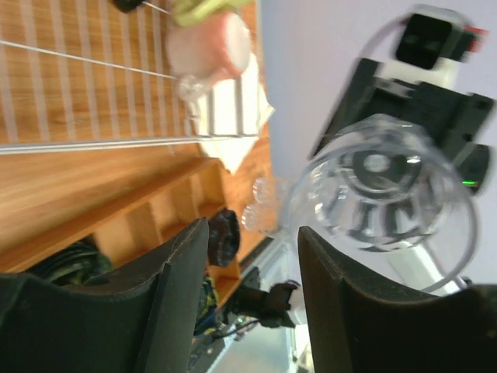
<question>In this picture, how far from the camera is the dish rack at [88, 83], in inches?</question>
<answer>I'd estimate 14.3 inches.</answer>
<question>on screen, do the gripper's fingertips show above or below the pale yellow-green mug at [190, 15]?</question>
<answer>In the photo, the gripper's fingertips are below the pale yellow-green mug at [190, 15].</answer>
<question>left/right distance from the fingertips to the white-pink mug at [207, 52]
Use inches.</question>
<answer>Roughly 2.6 inches to the left for the white-pink mug at [207, 52].</answer>
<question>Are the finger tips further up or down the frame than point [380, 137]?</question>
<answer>In the frame, the finger tips appear further down.</answer>
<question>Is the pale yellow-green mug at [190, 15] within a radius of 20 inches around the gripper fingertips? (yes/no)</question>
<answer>Yes</answer>
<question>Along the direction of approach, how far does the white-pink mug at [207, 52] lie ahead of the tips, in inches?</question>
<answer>11.9 inches in the pointing direction.</answer>
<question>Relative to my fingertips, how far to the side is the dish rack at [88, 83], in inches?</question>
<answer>My estimate is 8.0 inches to the left.</answer>
